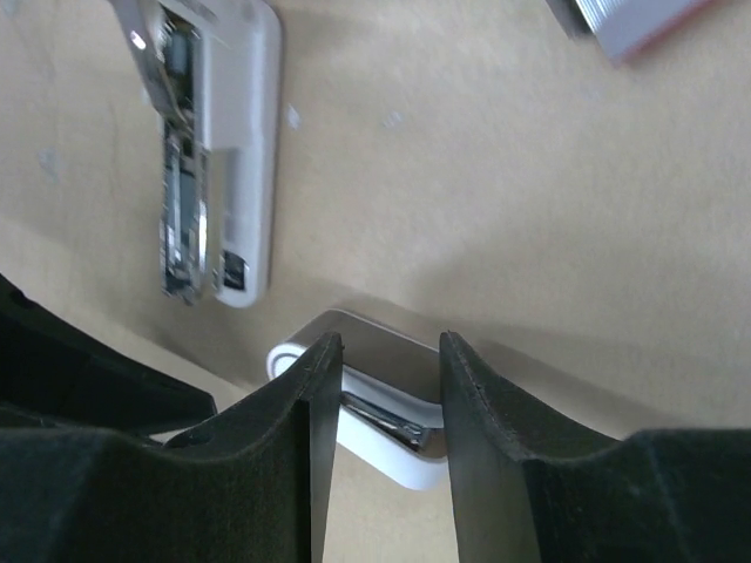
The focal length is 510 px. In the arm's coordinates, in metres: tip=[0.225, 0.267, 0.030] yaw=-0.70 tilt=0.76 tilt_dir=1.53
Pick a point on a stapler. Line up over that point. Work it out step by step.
Stapler: pixel (204, 43)
Spot straight below the gripper: (423, 318)
Offset right in the picture ≈ -0.051 m
Offset up in the picture ≈ 0.082 m
Picture right, in the arm's axes = (cos(yaw), sin(yaw)) = (cos(-0.70), sin(-0.70)) = (0.765, -0.644)
Picture up, in the arm's axes = (-sin(yaw), cos(yaw)) = (0.644, 0.765)
Move = offset right × picture right + offset up × picture up = -0.051 × (0.765, -0.644) + 0.082 × (0.644, 0.765) = (0.014, 0.096) m
Target = tip + move = (0.225, 0.267) + (0.014, 0.096) = (0.239, 0.363) m
Distance to move = √(0.014² + 0.096²) = 0.097 m
Lined up before the move (within 0.02 m)? 0.097 ≥ 0.02, so no
